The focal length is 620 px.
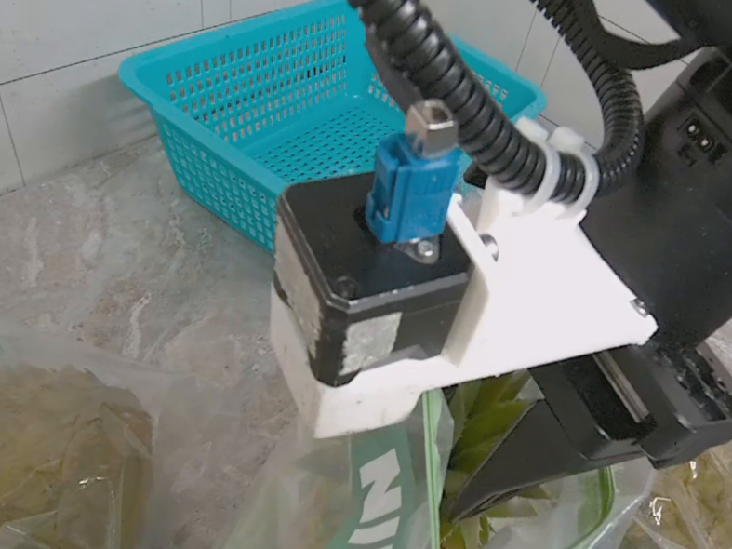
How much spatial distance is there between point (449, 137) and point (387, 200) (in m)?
0.017

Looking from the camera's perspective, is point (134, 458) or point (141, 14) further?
point (141, 14)

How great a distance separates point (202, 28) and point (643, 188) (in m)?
0.591

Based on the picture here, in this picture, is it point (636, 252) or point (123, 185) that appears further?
point (123, 185)

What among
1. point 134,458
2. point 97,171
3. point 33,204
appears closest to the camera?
point 134,458

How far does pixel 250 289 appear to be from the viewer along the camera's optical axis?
53.4cm

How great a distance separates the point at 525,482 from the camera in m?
0.199

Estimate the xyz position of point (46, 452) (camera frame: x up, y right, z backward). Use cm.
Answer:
(-7.8, -14.5, -29.9)

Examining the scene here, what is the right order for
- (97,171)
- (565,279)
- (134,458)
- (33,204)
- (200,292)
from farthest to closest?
(97,171)
(33,204)
(200,292)
(134,458)
(565,279)

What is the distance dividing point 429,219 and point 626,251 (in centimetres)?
7.0

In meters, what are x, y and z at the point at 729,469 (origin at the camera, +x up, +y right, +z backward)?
(-0.111, 0.222, -0.347)

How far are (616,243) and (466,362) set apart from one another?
0.058 m

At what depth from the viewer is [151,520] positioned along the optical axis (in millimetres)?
386

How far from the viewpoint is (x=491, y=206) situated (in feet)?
0.432

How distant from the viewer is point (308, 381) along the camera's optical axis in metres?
0.133

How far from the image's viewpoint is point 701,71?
155 mm

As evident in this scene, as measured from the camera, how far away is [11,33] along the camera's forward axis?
1.756ft

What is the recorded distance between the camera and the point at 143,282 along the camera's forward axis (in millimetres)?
521

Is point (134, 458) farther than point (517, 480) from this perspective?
Yes

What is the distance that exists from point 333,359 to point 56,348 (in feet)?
1.305

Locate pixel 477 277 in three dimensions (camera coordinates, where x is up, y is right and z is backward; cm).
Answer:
(-0.1, 2.3, -12.7)

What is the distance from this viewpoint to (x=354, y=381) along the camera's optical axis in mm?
130

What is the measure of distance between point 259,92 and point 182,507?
0.409 metres
